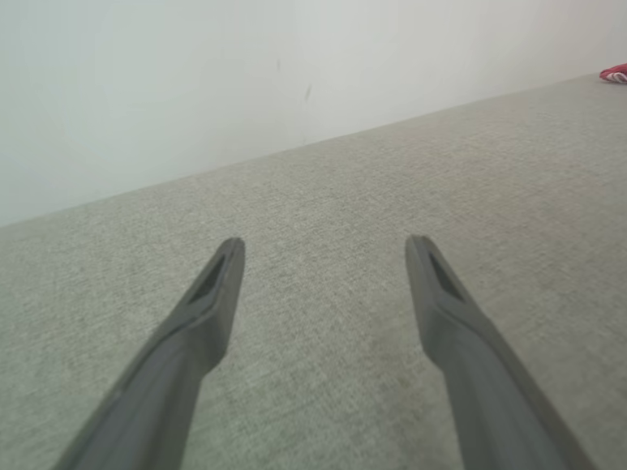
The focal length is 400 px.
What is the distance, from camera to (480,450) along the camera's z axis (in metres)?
0.062

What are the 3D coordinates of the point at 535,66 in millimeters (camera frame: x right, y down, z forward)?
(357, -272, 613)

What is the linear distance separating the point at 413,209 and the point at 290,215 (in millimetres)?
60

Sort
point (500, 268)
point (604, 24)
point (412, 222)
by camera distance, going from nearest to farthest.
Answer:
point (500, 268) → point (412, 222) → point (604, 24)

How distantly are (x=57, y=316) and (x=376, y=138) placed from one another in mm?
237

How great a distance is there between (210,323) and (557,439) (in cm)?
6.3

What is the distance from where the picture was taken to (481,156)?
0.795 feet

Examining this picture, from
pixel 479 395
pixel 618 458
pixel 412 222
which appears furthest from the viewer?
pixel 412 222

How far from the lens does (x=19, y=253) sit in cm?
19.0

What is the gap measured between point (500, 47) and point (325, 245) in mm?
551

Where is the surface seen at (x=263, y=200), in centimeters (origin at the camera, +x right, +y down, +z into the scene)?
(-2.7, -1.9, 21.2)

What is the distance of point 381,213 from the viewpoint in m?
0.189

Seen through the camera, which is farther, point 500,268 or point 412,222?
point 412,222

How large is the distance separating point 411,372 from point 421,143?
199 mm

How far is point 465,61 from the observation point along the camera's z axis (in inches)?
21.48

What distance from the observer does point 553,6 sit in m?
0.579

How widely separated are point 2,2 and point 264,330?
360 millimetres

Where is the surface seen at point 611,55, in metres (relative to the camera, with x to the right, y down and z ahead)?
(0.548, -0.331, 0.691)

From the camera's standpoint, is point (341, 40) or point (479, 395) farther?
point (341, 40)

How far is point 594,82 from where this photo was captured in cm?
39.6

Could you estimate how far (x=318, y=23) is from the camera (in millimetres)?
429

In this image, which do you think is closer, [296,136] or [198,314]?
[198,314]
